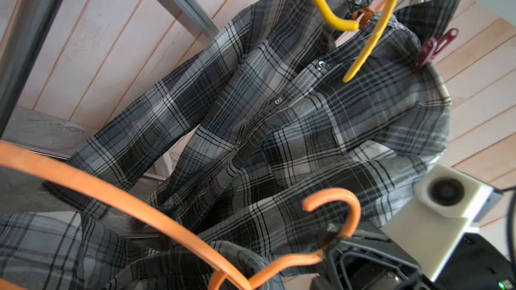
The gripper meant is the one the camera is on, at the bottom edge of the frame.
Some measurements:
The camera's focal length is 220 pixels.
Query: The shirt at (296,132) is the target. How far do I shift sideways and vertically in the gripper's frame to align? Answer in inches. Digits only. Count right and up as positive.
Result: 4.3, -1.0
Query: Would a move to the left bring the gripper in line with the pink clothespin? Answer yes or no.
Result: no
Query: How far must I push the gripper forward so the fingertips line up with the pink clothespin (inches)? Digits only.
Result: 8.4
